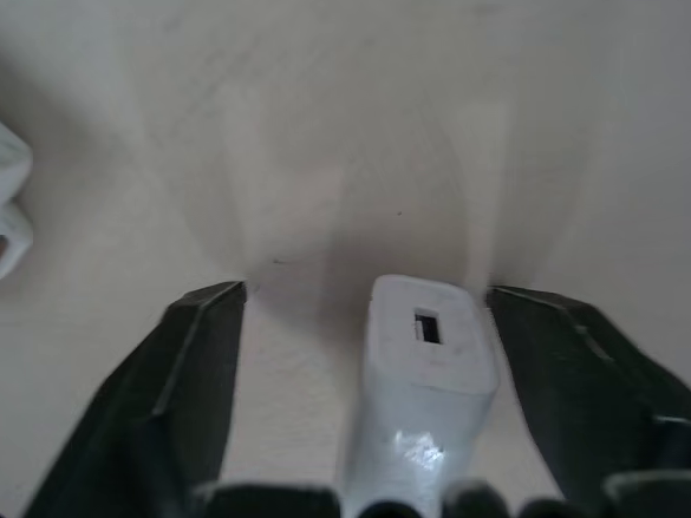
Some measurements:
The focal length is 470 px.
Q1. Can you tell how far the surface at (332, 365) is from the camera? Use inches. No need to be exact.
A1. I'd say 5 inches.

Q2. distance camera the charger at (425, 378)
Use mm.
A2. Close to 82 millimetres.

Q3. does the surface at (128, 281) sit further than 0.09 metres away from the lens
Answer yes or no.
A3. yes

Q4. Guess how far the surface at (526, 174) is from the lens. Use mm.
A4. 94 millimetres.

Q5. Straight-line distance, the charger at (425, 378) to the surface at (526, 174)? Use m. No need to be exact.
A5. 0.05 metres or so.

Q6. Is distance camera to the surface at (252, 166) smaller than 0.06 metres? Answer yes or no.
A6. no

